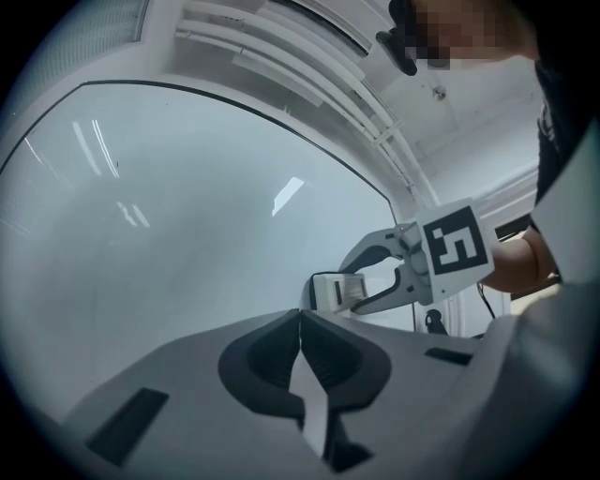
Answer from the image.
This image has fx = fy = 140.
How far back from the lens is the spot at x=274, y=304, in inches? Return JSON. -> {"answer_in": 6.4}
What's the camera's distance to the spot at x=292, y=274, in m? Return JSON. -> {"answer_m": 0.191}
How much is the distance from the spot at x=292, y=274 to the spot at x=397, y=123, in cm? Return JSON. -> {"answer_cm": 169.4}
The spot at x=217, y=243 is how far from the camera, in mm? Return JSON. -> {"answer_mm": 147}
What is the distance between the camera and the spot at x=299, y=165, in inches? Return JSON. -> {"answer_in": 10.9}
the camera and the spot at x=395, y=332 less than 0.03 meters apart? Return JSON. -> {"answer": false}
